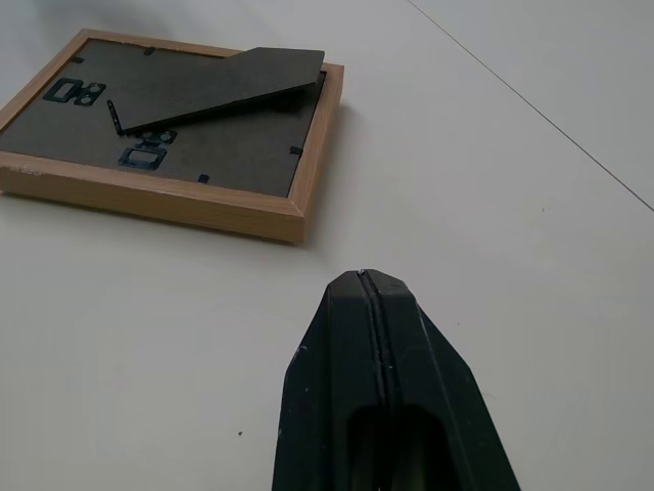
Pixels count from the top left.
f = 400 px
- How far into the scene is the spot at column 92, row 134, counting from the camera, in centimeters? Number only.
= 20.1
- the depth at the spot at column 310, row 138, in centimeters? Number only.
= 20.8
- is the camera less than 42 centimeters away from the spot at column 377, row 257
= Yes.
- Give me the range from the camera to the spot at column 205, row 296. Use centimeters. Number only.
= 17.7
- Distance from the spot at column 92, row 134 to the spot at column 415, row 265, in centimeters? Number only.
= 17.3
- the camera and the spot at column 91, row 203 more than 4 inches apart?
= Yes.
